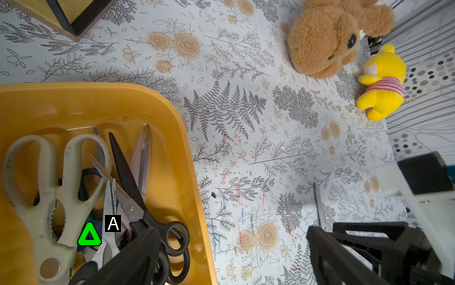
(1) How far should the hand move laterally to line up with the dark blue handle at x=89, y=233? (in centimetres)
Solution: 13.6 centimetres to the left.
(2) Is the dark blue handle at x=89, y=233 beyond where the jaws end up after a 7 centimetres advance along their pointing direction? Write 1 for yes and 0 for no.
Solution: 0
